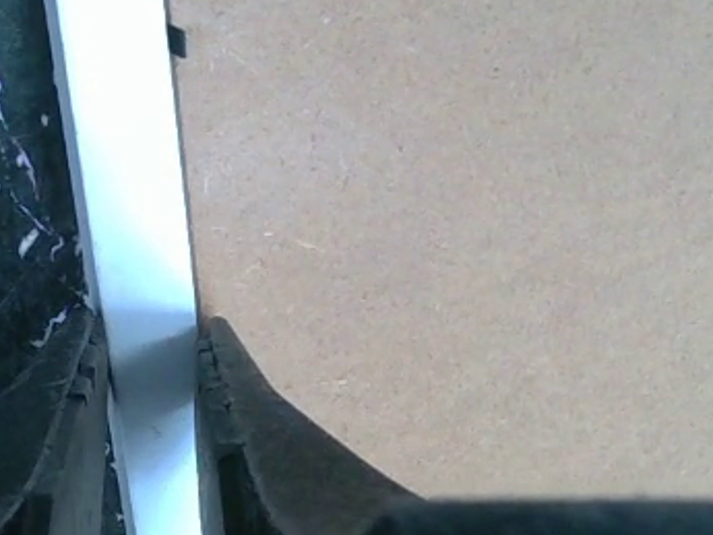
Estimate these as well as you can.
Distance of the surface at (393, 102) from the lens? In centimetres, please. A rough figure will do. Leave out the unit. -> 15
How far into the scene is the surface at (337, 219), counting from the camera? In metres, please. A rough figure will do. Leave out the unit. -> 0.16
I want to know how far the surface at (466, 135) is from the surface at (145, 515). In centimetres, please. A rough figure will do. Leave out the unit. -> 9
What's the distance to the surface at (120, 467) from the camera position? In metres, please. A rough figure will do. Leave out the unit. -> 0.16
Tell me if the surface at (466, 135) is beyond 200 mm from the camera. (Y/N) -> N
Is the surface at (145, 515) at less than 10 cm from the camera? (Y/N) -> N
